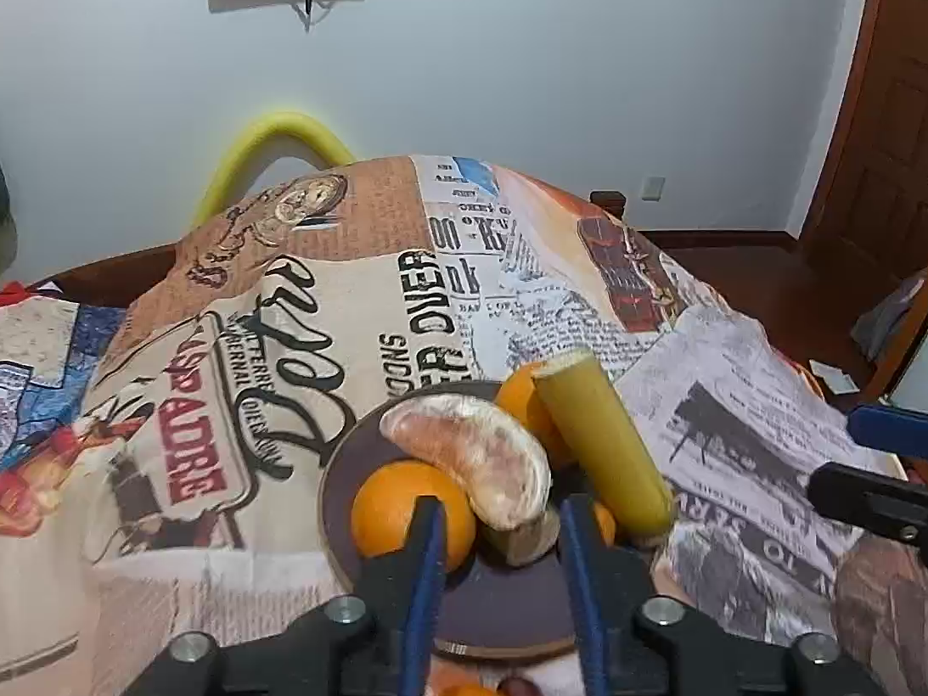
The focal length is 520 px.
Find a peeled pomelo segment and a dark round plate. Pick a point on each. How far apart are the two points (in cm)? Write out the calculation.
Peeled pomelo segment: at (470, 439), depth ≈ 27.0 cm
Dark round plate: at (498, 611), depth ≈ 24.9 cm
Difference across the image ≈ 8.9 cm
Depth difference = 27.0 − 24.9 = 2.1 cm
Distance = √(difference across the image² + depth difference²) = √(8.9² + 2.1²) = 9.1 cm
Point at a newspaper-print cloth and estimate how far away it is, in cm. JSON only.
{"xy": [343, 289], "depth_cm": 48.0}
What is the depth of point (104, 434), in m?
0.293
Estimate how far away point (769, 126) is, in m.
1.759
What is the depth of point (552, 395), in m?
0.262
